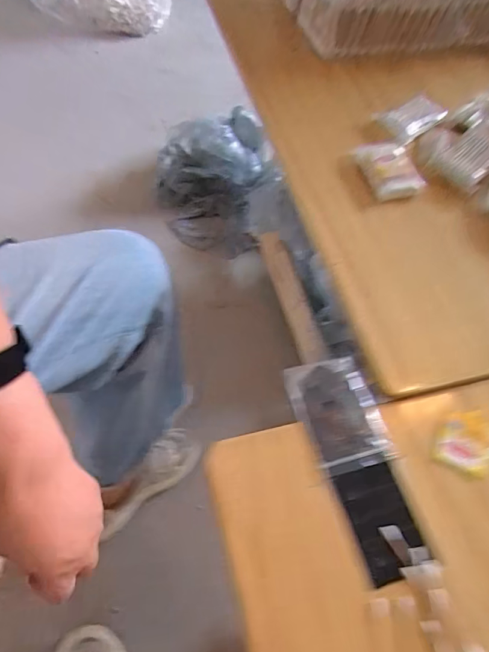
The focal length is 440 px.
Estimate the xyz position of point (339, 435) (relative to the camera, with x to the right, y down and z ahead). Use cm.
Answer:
(8.2, 9.5, 38.2)

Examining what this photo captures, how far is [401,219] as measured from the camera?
545mm

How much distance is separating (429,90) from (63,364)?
0.675 m

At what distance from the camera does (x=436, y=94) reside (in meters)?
0.698

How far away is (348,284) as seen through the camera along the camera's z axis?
564 mm

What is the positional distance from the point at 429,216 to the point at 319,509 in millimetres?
379

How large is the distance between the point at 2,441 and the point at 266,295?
2.691 ft

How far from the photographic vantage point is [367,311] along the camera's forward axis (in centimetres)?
56.4

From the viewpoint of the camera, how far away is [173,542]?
813 millimetres

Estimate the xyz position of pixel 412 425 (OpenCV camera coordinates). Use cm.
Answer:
(15.1, 8.9, 39.5)

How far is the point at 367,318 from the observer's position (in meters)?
0.565

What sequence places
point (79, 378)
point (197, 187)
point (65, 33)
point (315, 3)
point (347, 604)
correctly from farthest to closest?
point (65, 33)
point (197, 187)
point (315, 3)
point (79, 378)
point (347, 604)

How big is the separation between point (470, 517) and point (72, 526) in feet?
1.034

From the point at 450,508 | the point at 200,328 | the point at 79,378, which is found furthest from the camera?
the point at 200,328

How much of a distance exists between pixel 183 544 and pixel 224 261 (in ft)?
2.175

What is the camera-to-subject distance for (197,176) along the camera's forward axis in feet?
3.887

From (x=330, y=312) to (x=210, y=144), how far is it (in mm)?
566

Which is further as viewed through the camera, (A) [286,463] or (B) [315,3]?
(B) [315,3]

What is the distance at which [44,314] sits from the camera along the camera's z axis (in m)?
0.423

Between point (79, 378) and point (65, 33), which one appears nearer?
point (79, 378)

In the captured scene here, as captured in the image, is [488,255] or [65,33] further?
[65,33]

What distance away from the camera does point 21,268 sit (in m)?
0.421

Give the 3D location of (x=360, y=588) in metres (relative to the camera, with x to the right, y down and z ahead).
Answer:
(0.087, 0.197, 0.330)
